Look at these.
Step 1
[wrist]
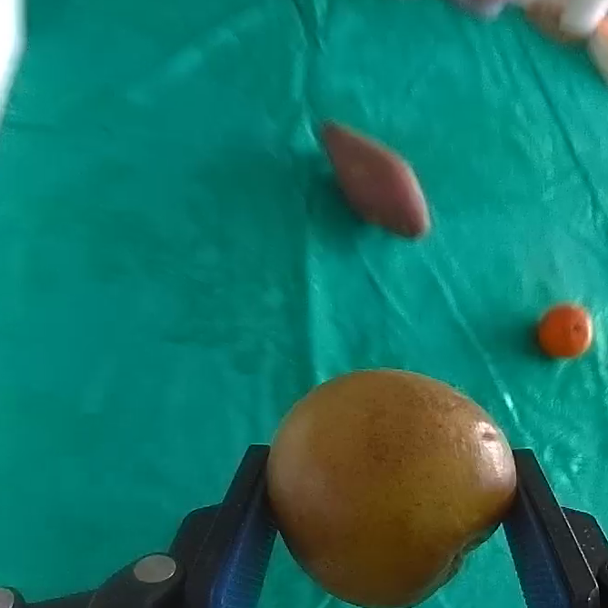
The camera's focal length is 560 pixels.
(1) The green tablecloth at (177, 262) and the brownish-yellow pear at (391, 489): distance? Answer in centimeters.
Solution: 21.1 centimetres.
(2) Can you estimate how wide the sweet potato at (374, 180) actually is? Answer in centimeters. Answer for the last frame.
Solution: 3.9 centimetres.
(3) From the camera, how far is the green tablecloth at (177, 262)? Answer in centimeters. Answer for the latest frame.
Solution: 26.3 centimetres.
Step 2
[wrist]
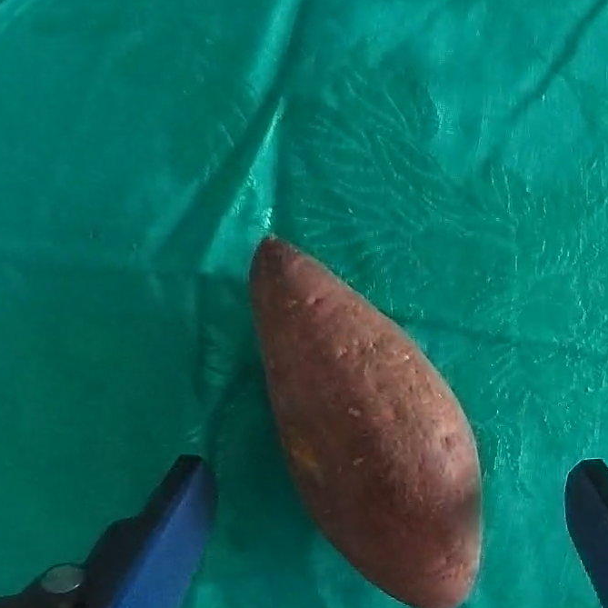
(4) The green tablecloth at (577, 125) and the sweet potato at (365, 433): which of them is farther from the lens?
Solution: The green tablecloth.
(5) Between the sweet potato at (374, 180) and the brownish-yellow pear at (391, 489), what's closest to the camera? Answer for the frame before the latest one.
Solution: The brownish-yellow pear.
